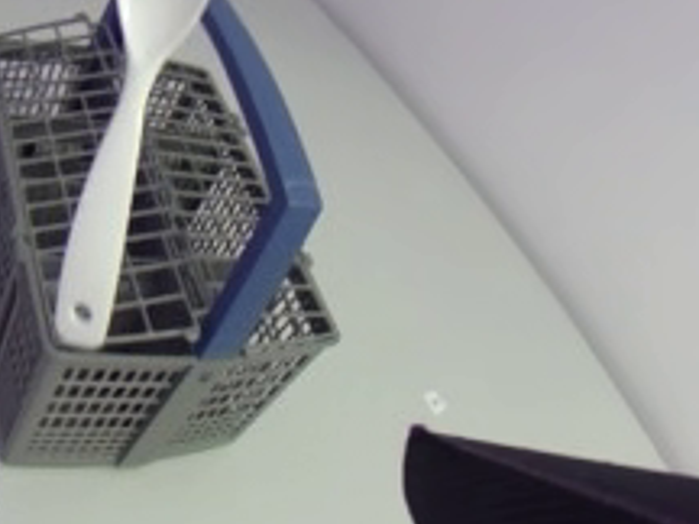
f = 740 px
**Depth to point <661, 218>, please.**
68.9 cm

**Depth to point <4, 63>, please.**
37.5 cm

**Depth to point <412, 399>, please.**
54.5 cm

**Depth to point <580, 276>, please.**
75.9 cm

**Depth to point <606, 383>, please.**
71.5 cm

**Depth to point <234, 405>, please.**
36.8 cm

